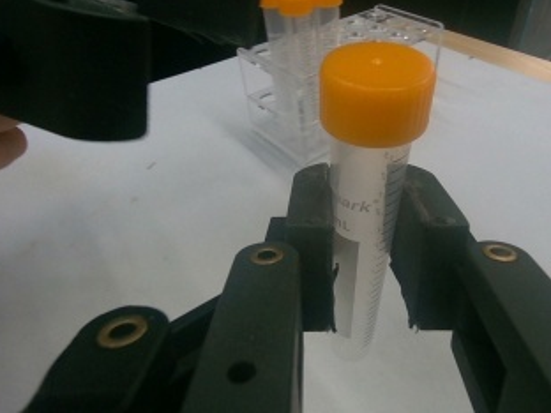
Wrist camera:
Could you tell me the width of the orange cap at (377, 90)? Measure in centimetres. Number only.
1.7
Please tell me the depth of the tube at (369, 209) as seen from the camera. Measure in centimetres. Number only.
7.3
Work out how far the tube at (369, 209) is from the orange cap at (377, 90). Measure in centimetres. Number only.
2.6
